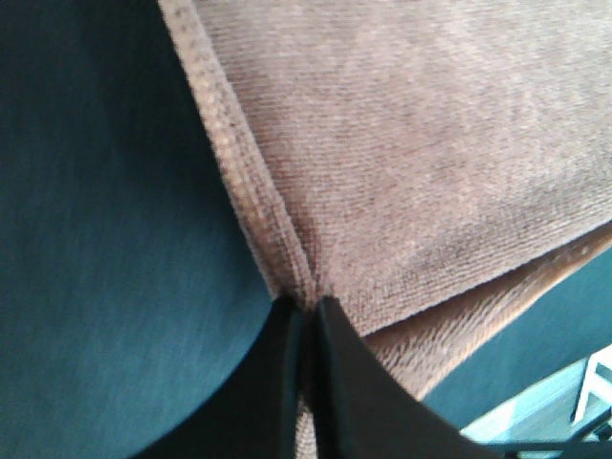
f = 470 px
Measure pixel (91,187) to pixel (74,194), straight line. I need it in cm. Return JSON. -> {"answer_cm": 0.4}
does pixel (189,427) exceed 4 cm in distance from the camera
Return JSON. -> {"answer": true}
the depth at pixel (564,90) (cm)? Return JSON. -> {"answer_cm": 18.5}
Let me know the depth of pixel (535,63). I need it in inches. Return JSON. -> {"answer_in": 6.9}
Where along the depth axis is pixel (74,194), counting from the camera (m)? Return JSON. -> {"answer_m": 0.114}
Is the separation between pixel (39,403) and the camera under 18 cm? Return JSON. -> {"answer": true}
